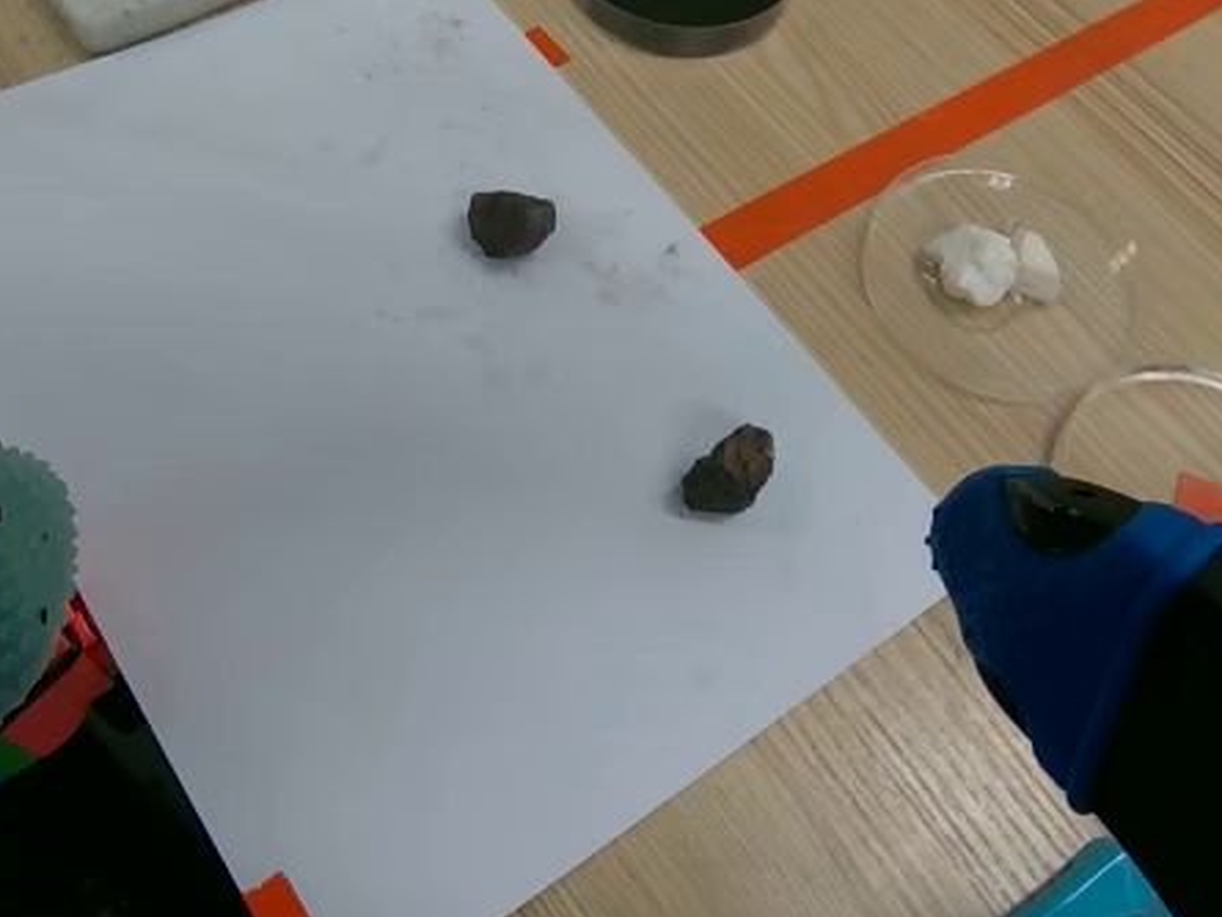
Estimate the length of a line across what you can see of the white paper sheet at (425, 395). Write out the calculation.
True size ≈ 20.8 cm
Endpoints: (88, 601), (695, 232)
Size in pixels = √((695 − 88)² + (601 − 232)²) = 710 px
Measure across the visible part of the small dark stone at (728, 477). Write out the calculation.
True size ≈ 2.9 cm
Endpoints: (696, 510), (770, 436)
Size in pixels = √((770 − 696)² + (510 − 436)²) = 105 px
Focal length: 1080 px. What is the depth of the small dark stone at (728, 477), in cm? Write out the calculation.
Distance = focal length × true size ÷ size in pixels = 1080 × 2.9 ÷ 105 = 29.8 cm
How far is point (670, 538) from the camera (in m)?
0.300
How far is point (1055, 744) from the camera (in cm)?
9.9
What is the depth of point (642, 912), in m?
0.258
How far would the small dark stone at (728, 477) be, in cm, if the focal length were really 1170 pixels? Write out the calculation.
Distance = focal length × true size ÷ size in pixels = 1170 × 2.9 ÷ 105 = 32.3 cm
